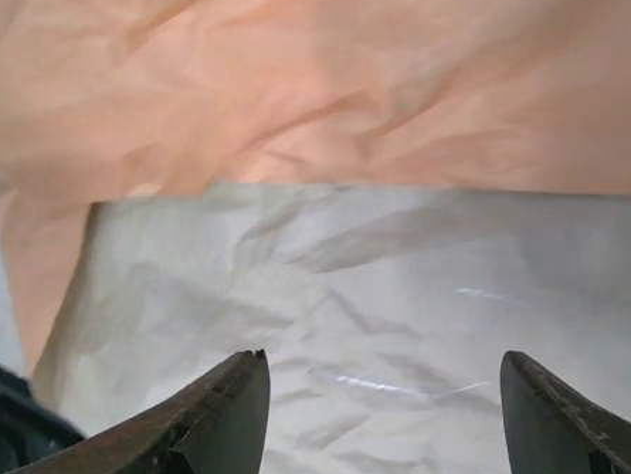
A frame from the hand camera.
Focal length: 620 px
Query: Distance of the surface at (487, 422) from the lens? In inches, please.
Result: 7.7
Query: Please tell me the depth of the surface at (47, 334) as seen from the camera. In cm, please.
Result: 32.7
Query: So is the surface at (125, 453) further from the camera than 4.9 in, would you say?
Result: No
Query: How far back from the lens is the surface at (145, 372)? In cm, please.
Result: 31.2
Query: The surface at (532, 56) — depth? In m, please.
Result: 0.154
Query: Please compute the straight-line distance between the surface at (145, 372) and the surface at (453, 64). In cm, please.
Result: 22.1
